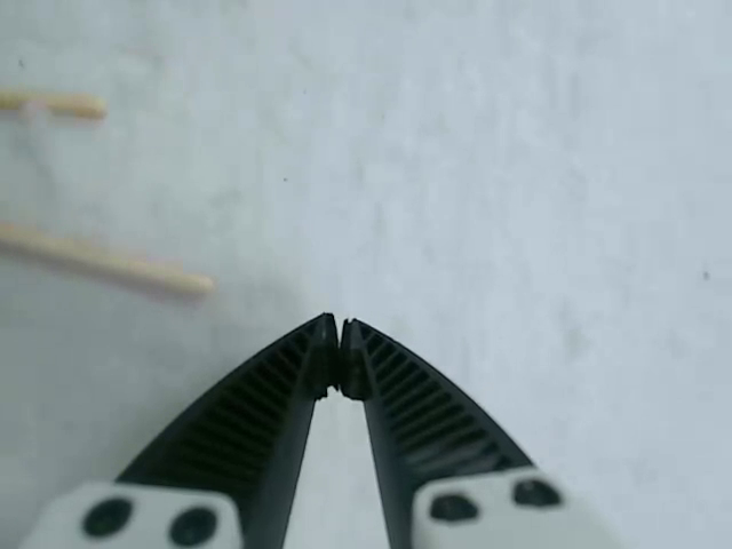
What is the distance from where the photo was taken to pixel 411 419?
10.0cm

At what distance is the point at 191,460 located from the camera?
0.290ft

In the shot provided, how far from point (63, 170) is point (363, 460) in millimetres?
136

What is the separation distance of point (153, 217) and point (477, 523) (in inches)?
5.48

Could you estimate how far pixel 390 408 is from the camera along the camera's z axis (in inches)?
4.01

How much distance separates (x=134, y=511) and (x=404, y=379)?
0.06 m

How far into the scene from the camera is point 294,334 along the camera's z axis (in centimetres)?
12.6

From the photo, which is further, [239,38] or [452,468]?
[239,38]

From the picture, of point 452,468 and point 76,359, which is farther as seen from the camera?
point 76,359

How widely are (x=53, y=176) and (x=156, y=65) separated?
1.96 inches

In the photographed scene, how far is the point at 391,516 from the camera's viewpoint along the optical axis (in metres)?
0.09

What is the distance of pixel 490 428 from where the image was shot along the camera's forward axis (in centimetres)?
9.6

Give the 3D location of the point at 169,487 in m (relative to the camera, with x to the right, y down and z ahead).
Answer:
(-0.033, 0.034, 0.083)

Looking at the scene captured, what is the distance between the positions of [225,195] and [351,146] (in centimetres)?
4.9

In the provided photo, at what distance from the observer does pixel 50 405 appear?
0.501ft

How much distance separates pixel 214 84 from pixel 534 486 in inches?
6.37

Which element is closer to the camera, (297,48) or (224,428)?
(224,428)

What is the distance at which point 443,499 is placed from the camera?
0.255ft

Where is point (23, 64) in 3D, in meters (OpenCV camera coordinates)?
(-0.113, -0.067, 0.163)

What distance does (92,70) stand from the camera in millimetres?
169

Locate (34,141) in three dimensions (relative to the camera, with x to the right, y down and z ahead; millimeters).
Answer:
(-107, -42, 161)
